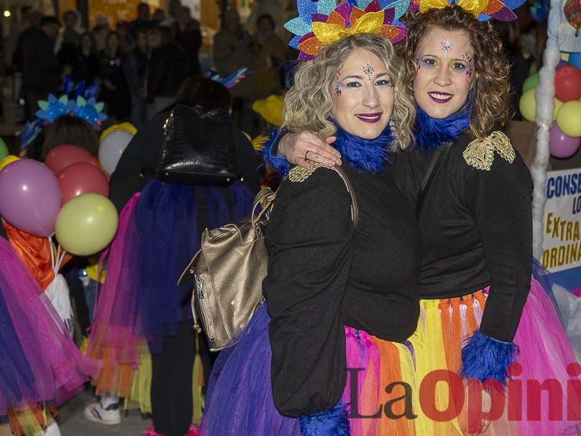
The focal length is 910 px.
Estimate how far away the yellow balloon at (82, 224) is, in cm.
424.6
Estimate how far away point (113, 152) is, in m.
5.301
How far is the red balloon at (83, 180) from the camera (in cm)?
451.2
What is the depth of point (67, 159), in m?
4.918
